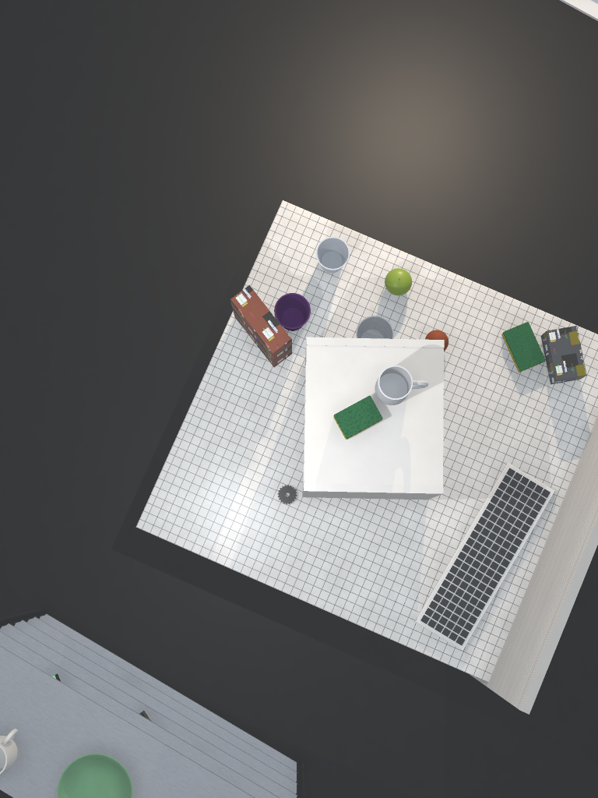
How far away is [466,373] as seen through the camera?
2.995 metres

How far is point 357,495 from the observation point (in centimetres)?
279.1

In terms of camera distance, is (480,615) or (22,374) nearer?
(480,615)

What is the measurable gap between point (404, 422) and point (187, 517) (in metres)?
0.612

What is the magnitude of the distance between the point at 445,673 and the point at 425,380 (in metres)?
1.343

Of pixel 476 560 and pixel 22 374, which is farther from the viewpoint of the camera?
pixel 22 374

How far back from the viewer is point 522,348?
9.768ft

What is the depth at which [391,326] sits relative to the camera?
2911mm

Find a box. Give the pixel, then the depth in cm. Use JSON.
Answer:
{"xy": [564, 354], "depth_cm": 292.9}

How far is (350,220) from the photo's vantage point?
386.5 centimetres

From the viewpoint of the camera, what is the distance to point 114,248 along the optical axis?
12.638 feet

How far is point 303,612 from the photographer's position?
3.721 m

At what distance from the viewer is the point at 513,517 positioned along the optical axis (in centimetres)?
293.7

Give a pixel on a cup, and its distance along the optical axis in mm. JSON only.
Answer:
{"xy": [292, 311], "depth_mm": 3008}

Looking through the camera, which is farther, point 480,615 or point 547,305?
point 547,305

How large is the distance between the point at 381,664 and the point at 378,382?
139.8 centimetres

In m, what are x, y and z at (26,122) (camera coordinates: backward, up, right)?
(-3.899, 0.860, -0.848)

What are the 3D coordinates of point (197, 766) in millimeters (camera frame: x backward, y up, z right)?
(-2858, -839, -232)

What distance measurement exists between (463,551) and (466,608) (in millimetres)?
131
